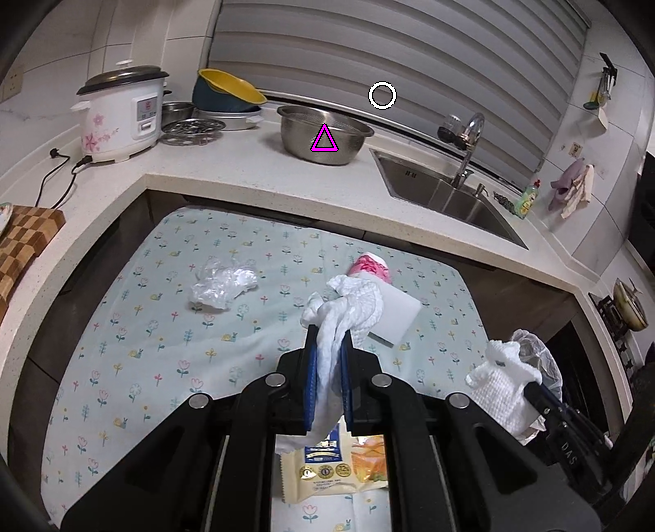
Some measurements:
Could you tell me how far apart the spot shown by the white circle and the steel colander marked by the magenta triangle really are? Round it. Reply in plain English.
The spot shown by the white circle and the steel colander marked by the magenta triangle sit about 20 inches from each other.

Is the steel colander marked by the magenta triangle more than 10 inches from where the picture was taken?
Yes

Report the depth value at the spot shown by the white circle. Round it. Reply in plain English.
The camera sees the spot shown by the white circle at a depth of 32 inches.

